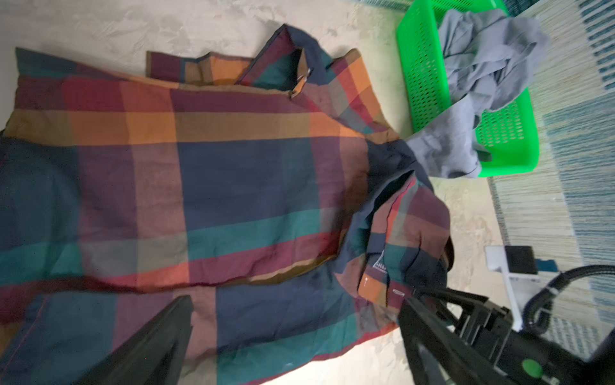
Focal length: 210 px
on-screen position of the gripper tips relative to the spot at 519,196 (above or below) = below
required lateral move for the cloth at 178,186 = left
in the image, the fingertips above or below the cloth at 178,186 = below
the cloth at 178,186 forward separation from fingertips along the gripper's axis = 18 cm
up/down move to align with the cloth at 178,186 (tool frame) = down by 3 cm
